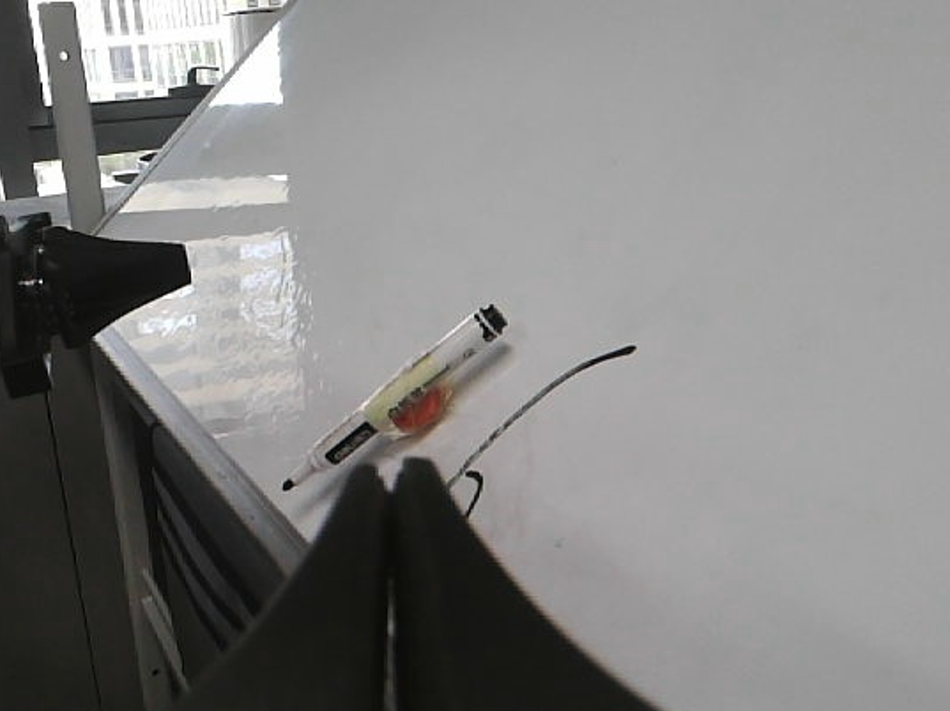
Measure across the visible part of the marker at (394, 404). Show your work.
Real size: about 2.7 cm
Opposite edges: (381, 389), (417, 430)
Size in pixels = sqrt((417 - 381)^2 + (430 - 389)^2) = 55 px
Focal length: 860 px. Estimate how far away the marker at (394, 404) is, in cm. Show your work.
Distance = focal length * real size / size in pixels = 860 * 2.7 / 55 = 42.2 cm
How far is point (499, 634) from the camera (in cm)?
7.2
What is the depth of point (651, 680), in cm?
27.8
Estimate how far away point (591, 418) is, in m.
0.360
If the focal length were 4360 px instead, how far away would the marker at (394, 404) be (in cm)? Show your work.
Distance = focal length * real size / size in pixels = 4360 * 2.7 / 55 = 214.0 cm
